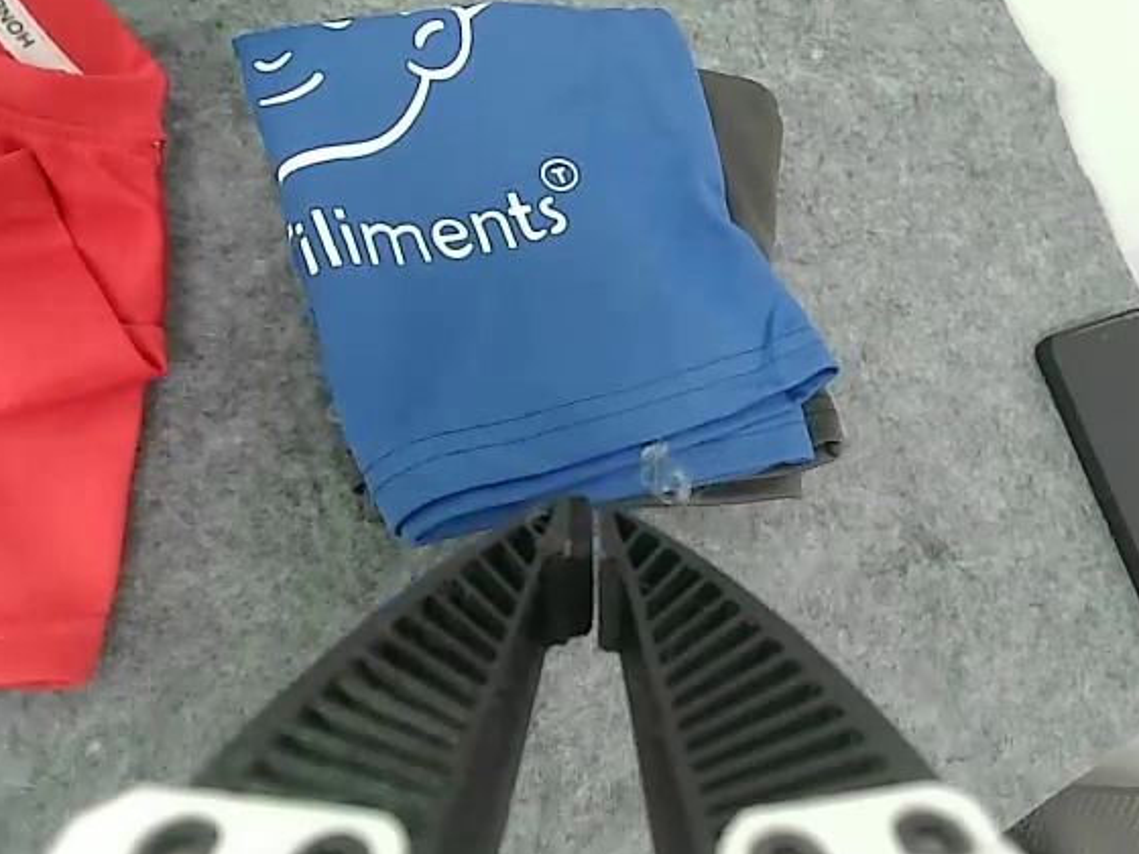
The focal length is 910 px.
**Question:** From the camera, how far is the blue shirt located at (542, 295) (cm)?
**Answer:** Estimated at 27.8 centimetres.

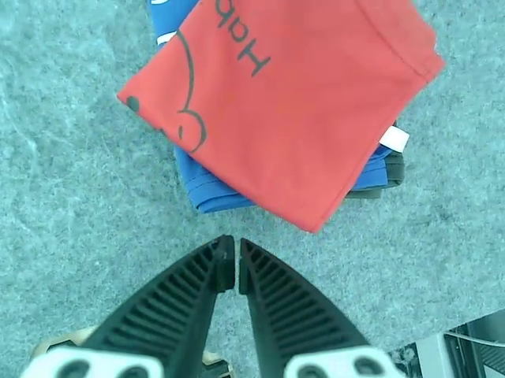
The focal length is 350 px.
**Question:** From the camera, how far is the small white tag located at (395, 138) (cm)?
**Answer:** Estimated at 23.2 centimetres.

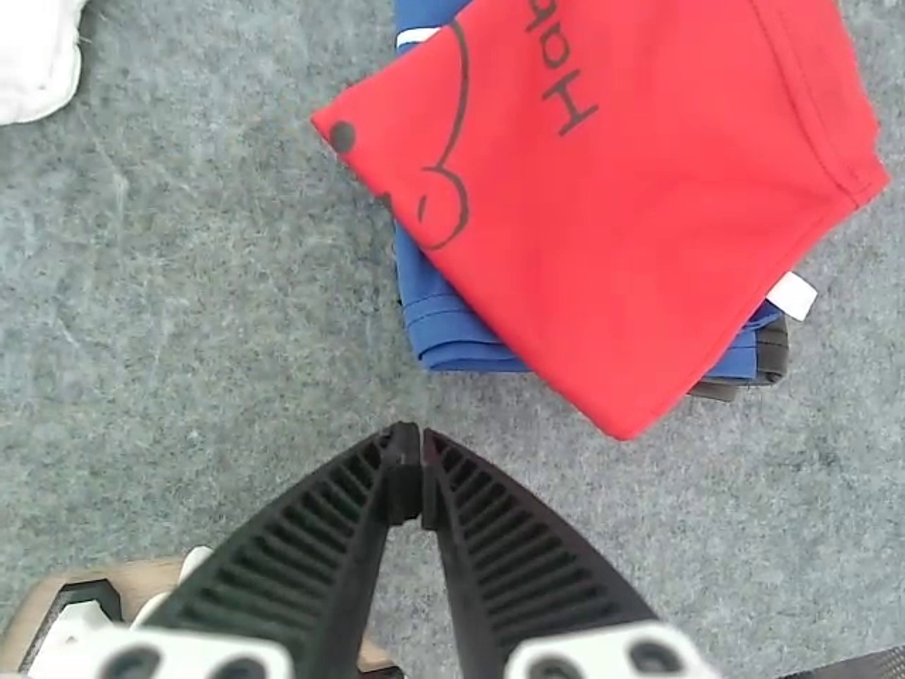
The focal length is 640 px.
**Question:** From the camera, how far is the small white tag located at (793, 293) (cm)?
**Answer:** Estimated at 23.0 centimetres.

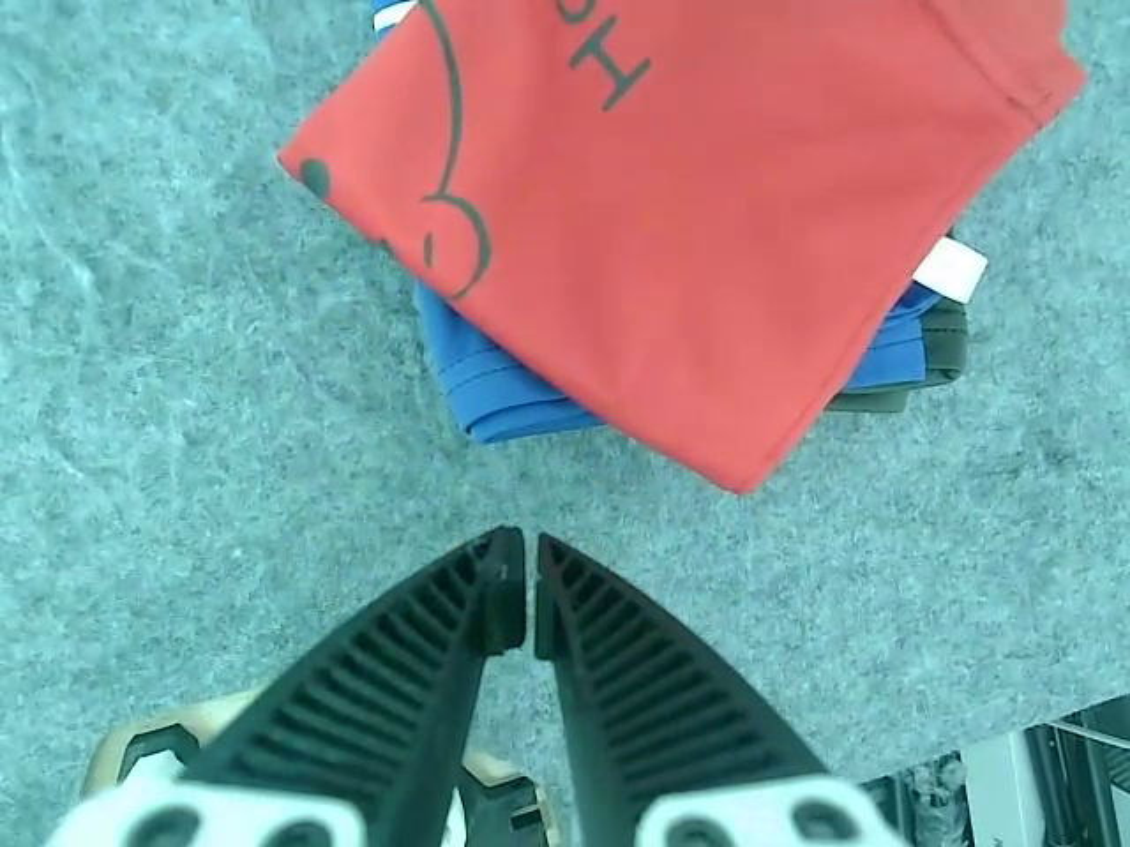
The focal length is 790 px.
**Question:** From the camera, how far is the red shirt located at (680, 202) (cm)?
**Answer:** Estimated at 20.5 centimetres.

